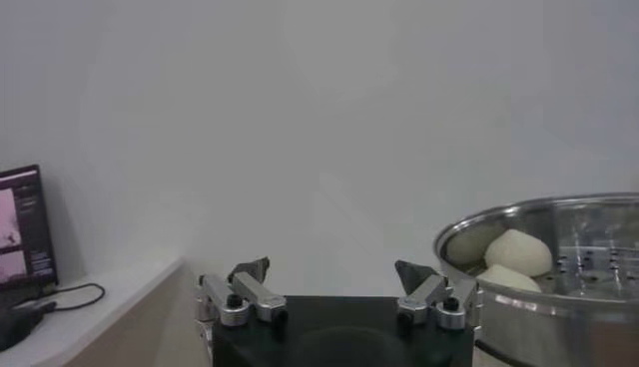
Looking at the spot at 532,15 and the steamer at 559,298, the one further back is the spot at 532,15.
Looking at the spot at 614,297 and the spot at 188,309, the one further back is the spot at 188,309.
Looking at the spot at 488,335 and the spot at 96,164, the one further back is the spot at 96,164.
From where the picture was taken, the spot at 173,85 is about six hundred seventy millimetres away.
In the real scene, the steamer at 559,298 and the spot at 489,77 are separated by five hundred fifty-one millimetres, point to point.
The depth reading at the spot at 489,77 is six hundred sixty-five millimetres.
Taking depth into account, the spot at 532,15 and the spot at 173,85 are seven hundred thirty-eight millimetres apart.
